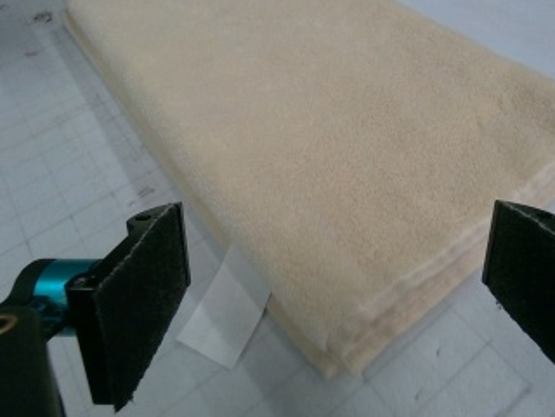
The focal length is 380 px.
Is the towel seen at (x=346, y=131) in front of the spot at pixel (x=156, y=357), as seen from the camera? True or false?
false
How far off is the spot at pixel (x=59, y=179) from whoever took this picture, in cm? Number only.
22.2
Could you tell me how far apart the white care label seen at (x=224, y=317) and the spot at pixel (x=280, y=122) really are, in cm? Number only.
9.7
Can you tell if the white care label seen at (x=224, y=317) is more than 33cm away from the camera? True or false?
false
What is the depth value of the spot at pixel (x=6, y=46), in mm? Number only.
313
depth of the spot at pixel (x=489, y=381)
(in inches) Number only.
5.5
